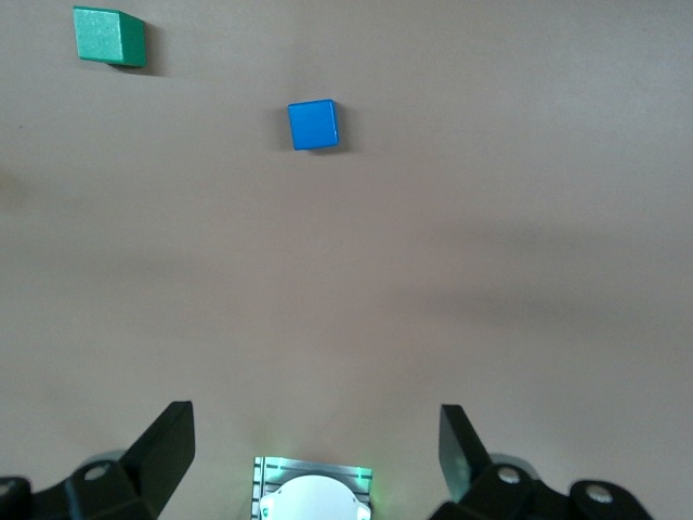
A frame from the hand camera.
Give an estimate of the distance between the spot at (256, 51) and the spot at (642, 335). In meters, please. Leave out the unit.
0.638
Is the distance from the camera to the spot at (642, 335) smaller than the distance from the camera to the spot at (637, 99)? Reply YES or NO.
NO
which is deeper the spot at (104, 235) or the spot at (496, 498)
spot at (104, 235)
